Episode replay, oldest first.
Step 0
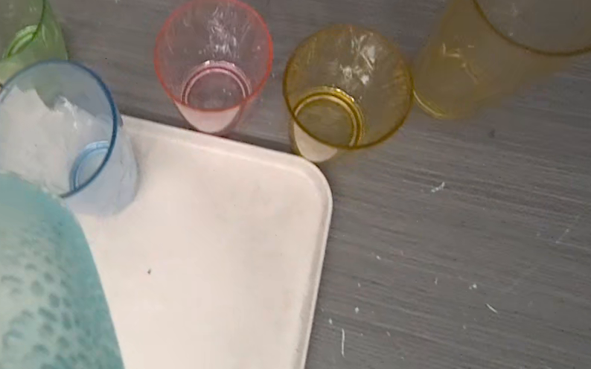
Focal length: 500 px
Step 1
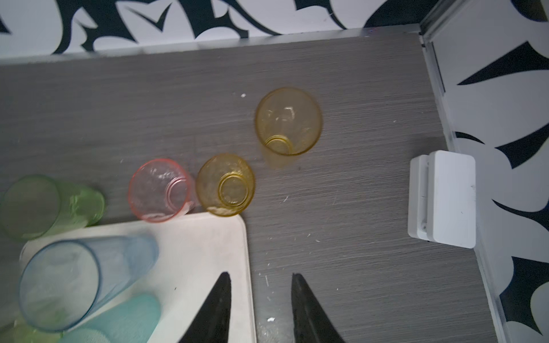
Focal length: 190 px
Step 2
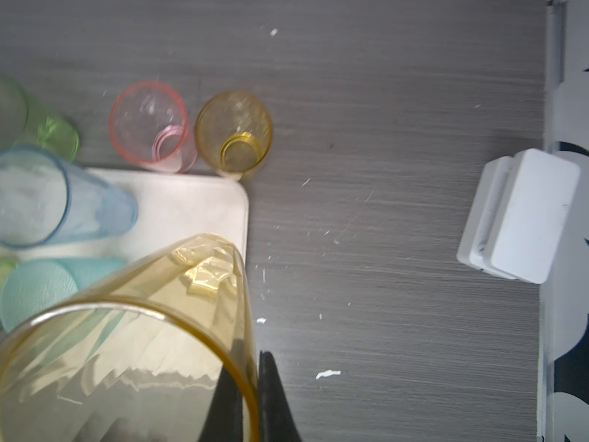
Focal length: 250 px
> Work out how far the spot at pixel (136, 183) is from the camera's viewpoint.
0.323 m
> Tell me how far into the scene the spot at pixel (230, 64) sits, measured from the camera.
0.346 m
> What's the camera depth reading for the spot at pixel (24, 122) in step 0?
0.283 m
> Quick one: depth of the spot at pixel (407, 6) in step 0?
0.459 m
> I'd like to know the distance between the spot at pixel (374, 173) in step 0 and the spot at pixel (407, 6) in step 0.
0.141 m
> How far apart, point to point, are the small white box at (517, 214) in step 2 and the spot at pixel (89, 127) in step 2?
0.567 m
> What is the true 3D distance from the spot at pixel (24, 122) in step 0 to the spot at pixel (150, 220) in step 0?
0.145 m
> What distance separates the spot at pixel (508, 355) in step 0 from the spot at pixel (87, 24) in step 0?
0.422 m
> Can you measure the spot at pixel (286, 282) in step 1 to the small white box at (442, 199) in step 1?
0.287 m
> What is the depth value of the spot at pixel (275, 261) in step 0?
0.409 m
